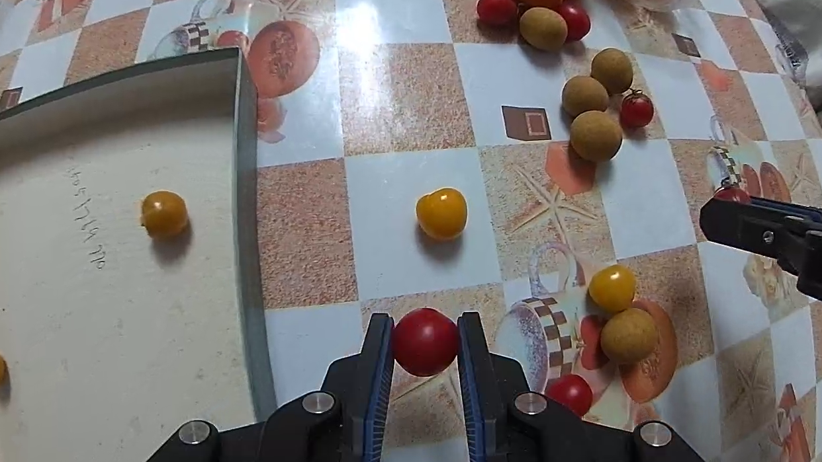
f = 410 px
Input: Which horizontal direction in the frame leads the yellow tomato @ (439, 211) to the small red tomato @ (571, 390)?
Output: Right
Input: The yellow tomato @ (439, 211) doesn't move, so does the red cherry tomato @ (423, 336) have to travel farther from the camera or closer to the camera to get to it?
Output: Farther
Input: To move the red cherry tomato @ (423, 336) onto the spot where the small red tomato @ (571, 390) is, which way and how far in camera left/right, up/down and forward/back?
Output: 2.4 inches right / 1.6 inches down / 1.7 inches forward
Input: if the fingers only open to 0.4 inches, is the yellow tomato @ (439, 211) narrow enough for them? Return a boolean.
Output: False
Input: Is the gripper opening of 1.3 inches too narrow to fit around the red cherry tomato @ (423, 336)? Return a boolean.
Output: False
